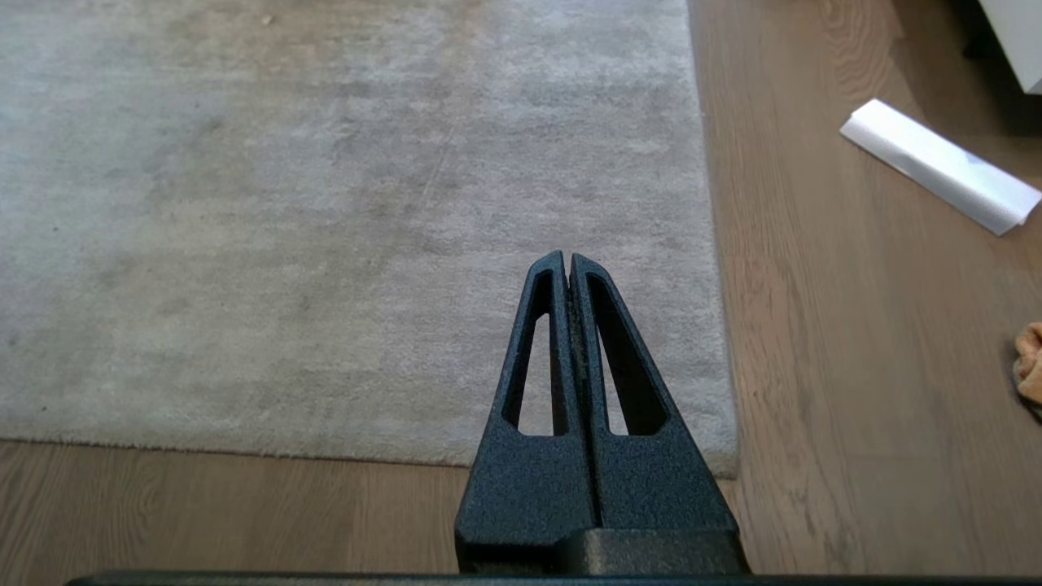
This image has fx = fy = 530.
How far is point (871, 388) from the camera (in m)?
0.727
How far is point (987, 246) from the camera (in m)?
0.822
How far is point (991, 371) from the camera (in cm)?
73.4
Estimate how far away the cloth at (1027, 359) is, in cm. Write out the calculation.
Real size ≈ 10.2 cm
Endpoints: (1027, 325), (1027, 399)
Size in the image = 399 - 325 = 74 px
Depth = focal length * real size / size in the image = 530 * 10.2 / 74 = 73.1 cm
